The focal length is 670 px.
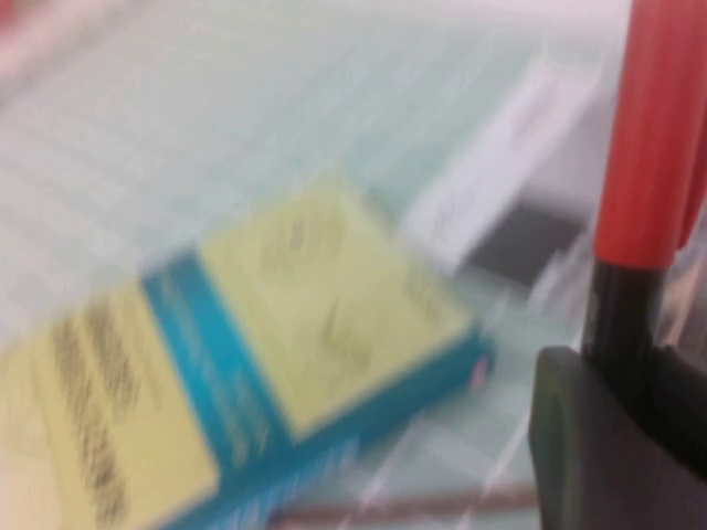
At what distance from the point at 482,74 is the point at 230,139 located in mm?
244

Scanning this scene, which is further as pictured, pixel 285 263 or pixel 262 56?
pixel 262 56

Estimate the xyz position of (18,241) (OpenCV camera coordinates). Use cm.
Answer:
(-28.9, -2.8, 59.7)

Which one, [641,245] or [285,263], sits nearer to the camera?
[641,245]

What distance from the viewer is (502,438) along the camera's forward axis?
36.4 centimetres

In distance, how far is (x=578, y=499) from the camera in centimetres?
6.3

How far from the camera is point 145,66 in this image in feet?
2.587

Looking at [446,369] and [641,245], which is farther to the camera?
[446,369]

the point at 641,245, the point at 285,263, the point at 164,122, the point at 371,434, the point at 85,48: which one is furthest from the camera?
the point at 85,48

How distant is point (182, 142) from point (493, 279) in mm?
356

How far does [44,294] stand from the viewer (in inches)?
21.13

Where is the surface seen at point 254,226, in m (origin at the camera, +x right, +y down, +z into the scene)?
(-0.068, -0.035, 0.506)

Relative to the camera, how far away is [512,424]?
14.52 inches

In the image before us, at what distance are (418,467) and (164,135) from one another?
0.451m

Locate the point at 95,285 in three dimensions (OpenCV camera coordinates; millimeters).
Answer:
(-196, 10, 529)

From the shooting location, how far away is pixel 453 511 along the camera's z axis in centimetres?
33.9

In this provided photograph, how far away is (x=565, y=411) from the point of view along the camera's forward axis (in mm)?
88

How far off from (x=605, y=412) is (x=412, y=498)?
0.282 meters

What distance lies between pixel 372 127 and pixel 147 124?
0.248 metres

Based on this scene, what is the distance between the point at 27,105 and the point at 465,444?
670 mm

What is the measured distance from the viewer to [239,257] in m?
0.480

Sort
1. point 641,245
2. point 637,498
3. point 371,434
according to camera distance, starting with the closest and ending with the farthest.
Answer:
point 637,498 → point 641,245 → point 371,434

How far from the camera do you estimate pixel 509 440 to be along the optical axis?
0.363 meters
